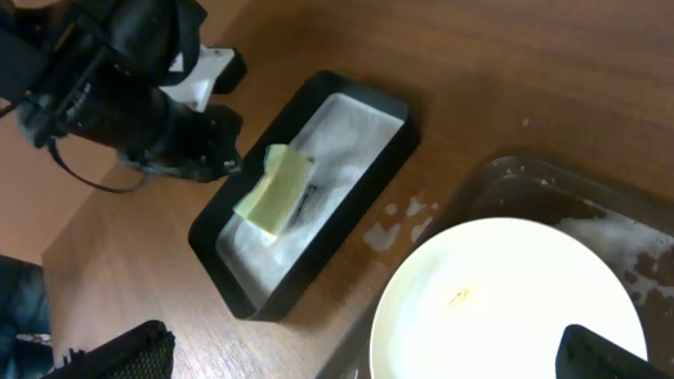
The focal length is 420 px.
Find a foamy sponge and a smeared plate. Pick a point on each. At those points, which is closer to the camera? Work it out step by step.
Foamy sponge: at (267, 206), depth ≈ 41.2 cm
Smeared plate: at (501, 281), depth ≈ 32.1 cm
Depths: 32.1 < 41.2
Closer: smeared plate
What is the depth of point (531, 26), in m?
0.435
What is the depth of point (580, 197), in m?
0.320
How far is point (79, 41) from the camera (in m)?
0.258
